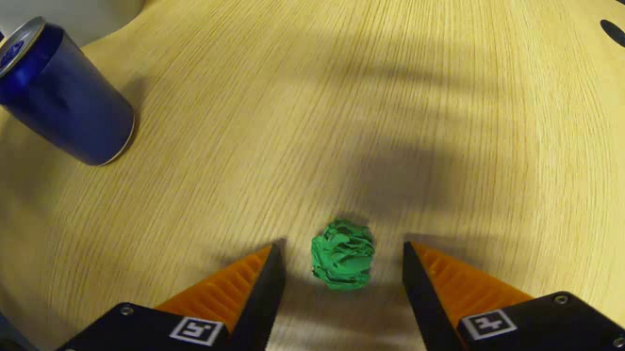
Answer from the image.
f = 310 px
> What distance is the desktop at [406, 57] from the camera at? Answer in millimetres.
180 millimetres from the camera.
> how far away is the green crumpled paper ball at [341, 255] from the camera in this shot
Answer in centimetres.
Somewhere near 13.3 centimetres.
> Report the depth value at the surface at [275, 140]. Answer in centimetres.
Somewhere near 17.0 centimetres.
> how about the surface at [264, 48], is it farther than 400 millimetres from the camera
nope
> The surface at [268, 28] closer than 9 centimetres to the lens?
nope
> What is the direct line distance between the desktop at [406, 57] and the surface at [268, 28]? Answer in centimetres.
My estimate is 10.5 centimetres.
